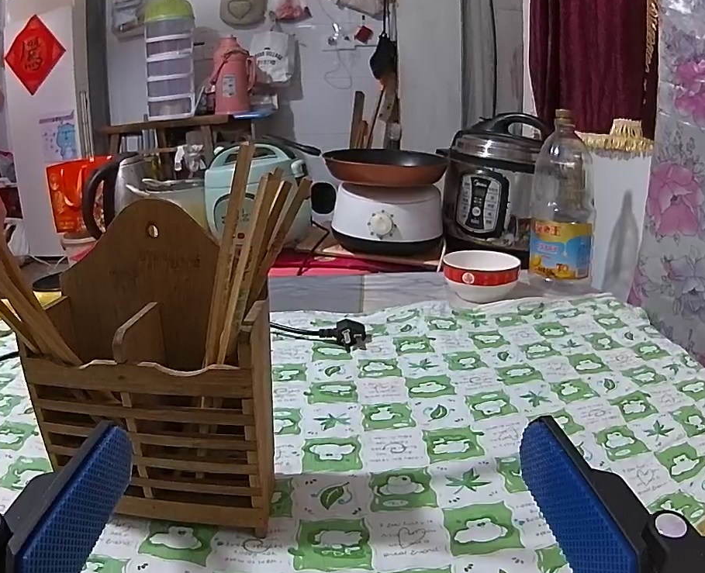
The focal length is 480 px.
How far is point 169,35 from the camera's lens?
6.079 ft

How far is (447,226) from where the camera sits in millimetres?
950

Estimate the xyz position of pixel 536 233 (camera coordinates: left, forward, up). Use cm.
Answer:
(-29.7, 73.0, 8.5)

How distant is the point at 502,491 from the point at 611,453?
10.4 centimetres

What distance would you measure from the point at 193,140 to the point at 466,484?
2.086m

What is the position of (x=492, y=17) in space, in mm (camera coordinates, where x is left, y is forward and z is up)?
(-669, 1908, 1250)

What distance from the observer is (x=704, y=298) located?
20.10 inches

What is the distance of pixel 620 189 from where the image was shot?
77.5 cm

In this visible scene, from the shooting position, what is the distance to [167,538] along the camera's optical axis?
250mm

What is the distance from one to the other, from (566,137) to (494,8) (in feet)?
5.659

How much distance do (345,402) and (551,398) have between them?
0.192 metres

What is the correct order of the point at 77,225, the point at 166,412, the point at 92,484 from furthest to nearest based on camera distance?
the point at 77,225, the point at 166,412, the point at 92,484

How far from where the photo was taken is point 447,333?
56.2 cm

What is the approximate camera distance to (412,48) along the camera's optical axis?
6.727 feet

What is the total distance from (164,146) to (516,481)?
218.2 centimetres

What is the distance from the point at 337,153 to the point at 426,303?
452 millimetres

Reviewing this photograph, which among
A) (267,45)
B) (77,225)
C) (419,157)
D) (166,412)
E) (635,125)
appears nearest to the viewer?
(166,412)

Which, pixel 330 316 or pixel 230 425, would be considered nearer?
pixel 230 425

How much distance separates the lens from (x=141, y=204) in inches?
10.54

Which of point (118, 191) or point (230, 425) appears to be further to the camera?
point (118, 191)

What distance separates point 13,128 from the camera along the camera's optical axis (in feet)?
6.714

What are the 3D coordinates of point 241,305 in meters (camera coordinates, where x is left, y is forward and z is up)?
(0.052, 0.222, -0.009)

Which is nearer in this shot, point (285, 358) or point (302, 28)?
point (285, 358)
